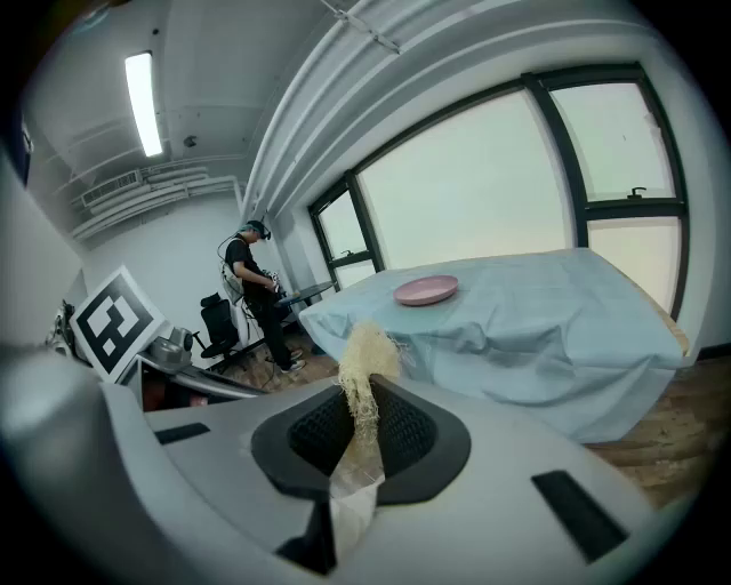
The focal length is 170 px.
Q1. How far back from the lens is the surface at <310, 266>? Use metres. No need to be exact.
A1. 2.2

Q2. Which is the more distant of the surface at <383, 179> and the plate at <426, 289>?
A2. surface at <383, 179>

Q3. What's the additional depth of the surface at <235, 311> compared with the surface at <304, 170>? Use metres. No need to be exact.
A3. 0.6

Q4. is the surface at <227, 201> closer than 4 m to the camera
(yes/no)
A4. Yes.

Q5. Find the depth of the surface at <504, 328>. Use metres. No need to be exact.
A5. 0.3

Q6. Where along the depth axis is the surface at <378, 307>, counting from the camera? Use metres. No need to be exact.
A6. 0.7

Q7. Checking: how far is the plate at <426, 289> from the surface at <310, 266>? Use metres. No need to be exact.
A7. 1.8

